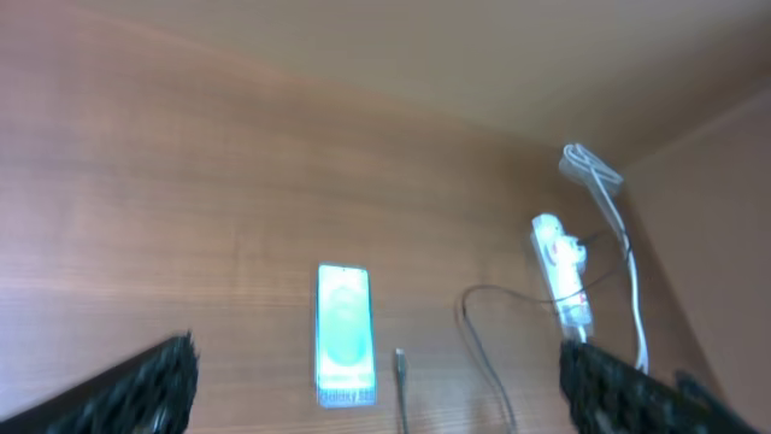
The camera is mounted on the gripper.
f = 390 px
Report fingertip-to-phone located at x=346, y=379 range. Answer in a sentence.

From the fingertips, the distance to the phone located at x=346, y=379 comes to 376 mm.

